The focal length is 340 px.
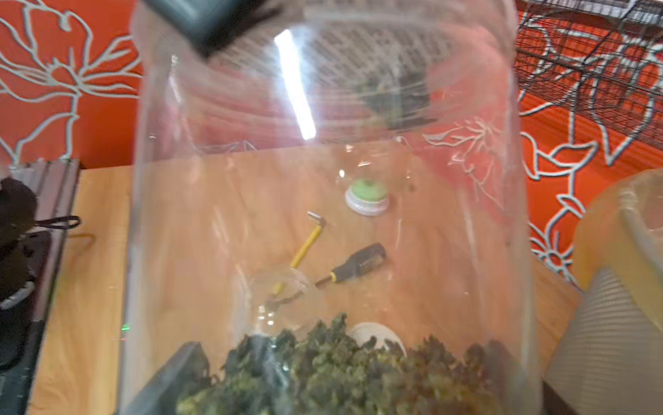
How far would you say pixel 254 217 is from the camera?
0.101 m

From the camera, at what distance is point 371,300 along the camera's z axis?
8.6 centimetres

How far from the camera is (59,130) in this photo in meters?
0.646

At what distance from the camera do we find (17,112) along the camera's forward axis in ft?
1.985

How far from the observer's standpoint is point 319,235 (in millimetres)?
94

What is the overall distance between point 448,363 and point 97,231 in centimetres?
60.4

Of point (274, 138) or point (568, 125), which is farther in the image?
point (568, 125)

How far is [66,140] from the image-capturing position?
662 millimetres

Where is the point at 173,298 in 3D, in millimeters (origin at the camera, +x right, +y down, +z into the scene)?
(-35, 18, 81)

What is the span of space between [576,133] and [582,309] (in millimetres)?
395

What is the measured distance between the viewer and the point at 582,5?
0.472 metres

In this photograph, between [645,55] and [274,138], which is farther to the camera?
[645,55]

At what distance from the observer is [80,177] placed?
25.08 inches

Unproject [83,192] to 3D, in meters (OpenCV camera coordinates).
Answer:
(-0.423, -0.028, 0.608)

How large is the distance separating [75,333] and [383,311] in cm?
45.8

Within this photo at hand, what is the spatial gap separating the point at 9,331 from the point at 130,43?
454 millimetres

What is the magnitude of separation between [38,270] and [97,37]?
37.1 cm

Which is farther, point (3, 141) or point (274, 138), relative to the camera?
point (3, 141)

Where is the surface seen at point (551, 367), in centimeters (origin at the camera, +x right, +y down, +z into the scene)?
(19.7, 13.1, 31.6)

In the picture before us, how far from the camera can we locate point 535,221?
2.108 feet

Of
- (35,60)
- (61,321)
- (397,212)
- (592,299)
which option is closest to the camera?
(397,212)

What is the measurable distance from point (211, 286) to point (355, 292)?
3.4cm

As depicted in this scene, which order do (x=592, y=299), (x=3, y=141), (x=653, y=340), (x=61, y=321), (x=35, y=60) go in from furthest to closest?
(x=3, y=141) > (x=35, y=60) > (x=61, y=321) > (x=592, y=299) > (x=653, y=340)
